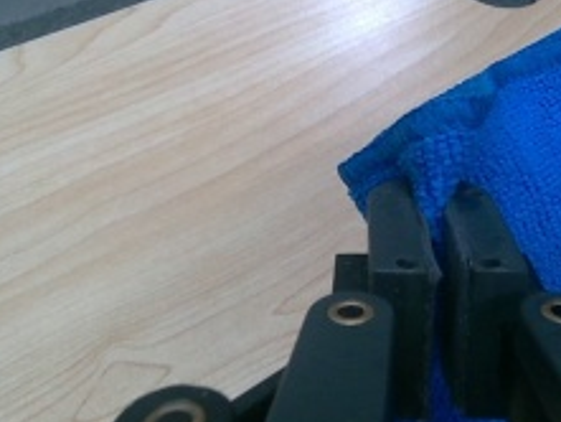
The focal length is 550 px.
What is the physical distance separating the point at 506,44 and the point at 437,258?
0.206 meters

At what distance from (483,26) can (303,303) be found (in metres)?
0.172

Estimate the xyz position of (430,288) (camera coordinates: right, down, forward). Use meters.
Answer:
(0.021, 0.011, 0.075)

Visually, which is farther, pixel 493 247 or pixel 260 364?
pixel 260 364

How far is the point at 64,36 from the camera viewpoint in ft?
0.941

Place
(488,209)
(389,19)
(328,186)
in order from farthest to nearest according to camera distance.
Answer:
(389,19) → (328,186) → (488,209)

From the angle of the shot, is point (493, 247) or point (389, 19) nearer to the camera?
point (493, 247)

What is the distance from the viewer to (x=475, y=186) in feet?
0.320

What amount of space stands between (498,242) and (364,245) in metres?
0.126

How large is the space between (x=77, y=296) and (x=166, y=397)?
153mm

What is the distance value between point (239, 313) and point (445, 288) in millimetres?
118

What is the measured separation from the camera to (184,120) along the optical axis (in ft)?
0.813

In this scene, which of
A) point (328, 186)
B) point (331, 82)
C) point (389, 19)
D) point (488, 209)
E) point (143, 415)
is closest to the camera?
point (143, 415)

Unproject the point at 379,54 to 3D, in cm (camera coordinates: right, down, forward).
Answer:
(4.8, -7.5, 26.0)

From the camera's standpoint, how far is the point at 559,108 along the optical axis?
0.105 meters

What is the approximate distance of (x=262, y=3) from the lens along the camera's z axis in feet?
0.947

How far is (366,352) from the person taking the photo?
63 millimetres

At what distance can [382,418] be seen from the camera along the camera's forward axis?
5.3cm

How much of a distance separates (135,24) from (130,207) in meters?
0.113

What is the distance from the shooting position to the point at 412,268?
76mm

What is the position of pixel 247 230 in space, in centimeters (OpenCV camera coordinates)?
(-1.1, 0.7, 21.4)

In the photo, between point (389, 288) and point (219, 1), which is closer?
point (389, 288)

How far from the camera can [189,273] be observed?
0.206 m
